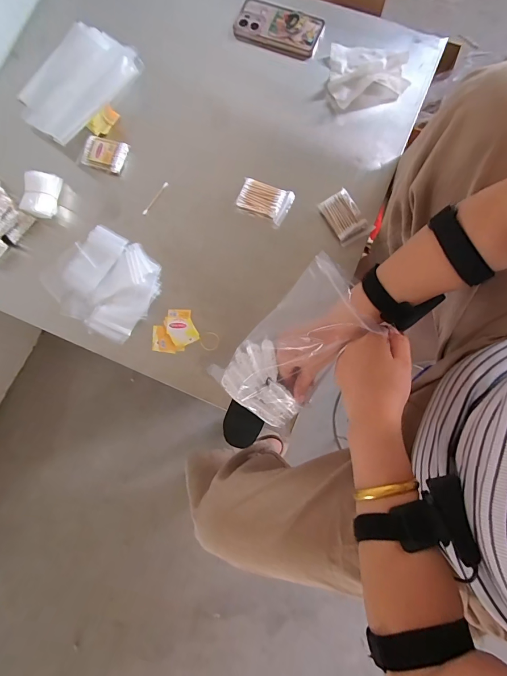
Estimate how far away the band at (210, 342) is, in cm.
57.7
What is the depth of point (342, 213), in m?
0.57
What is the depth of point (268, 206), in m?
0.59
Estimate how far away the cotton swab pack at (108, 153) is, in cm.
62.4
